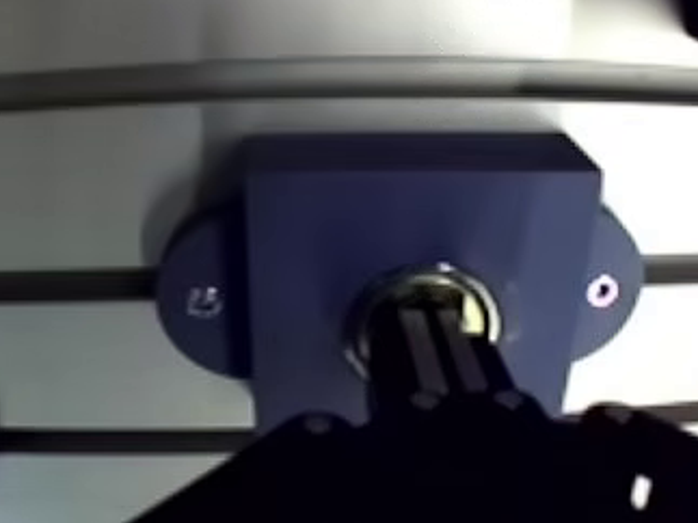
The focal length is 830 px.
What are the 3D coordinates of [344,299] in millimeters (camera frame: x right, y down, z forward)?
(-1, 8, 177)

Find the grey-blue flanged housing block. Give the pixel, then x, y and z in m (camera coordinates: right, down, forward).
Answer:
(320, 234), at (-0.006, -0.006, 0.170)

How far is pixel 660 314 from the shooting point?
0.22 metres

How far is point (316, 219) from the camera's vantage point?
16.9 cm

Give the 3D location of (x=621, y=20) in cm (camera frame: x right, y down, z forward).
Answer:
(6.3, -5.5, 17.8)

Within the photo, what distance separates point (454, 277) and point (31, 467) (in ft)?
0.45

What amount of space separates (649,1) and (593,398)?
110mm

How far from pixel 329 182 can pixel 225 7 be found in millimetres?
44

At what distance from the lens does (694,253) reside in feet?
0.71

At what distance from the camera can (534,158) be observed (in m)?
0.17

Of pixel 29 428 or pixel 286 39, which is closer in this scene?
pixel 286 39

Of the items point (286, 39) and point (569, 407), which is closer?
point (286, 39)

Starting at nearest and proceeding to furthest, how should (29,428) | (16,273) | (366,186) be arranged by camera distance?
1. (366,186)
2. (16,273)
3. (29,428)

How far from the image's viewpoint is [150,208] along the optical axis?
0.19 metres

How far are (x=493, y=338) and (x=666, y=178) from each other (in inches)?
2.48

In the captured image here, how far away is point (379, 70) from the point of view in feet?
0.60

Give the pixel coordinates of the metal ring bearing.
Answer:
(472, 299)

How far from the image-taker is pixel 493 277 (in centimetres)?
17.8

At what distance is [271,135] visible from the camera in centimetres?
18.3
